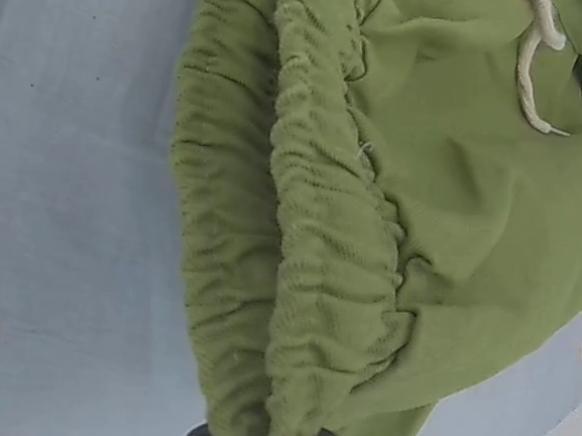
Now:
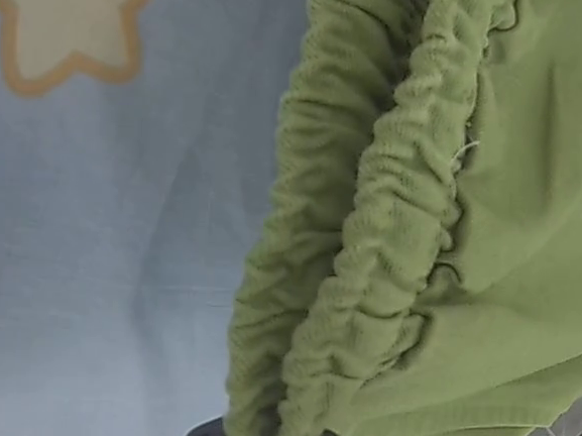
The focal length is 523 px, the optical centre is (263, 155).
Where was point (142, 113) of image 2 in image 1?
[2, 435]
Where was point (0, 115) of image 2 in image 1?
out of view
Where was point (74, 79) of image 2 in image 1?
out of view
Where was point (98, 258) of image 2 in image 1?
out of view
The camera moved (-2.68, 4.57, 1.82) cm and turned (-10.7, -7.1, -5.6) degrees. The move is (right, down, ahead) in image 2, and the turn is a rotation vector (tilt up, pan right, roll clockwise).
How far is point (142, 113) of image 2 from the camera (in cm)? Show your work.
In image 1: (2, 435)
Lens distortion: too large to triangulate
Depth by eye ≈ 10.0 cm
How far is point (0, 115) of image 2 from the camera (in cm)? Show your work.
In image 1: out of view, so can't triangulate
Depth by eye ≈ 8.4 cm
